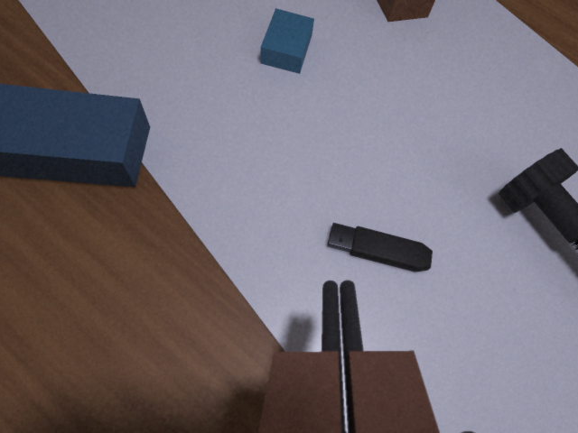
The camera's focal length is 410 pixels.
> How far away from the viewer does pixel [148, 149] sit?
0.224 meters
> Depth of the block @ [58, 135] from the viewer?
0.198 meters
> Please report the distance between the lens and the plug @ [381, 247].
0.201 meters
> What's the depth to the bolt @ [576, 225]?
0.194 meters
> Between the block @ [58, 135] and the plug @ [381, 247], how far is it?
0.159 meters
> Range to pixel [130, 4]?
0.268 meters
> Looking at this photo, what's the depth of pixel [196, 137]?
0.230 meters
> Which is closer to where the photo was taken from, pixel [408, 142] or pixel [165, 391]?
pixel [165, 391]
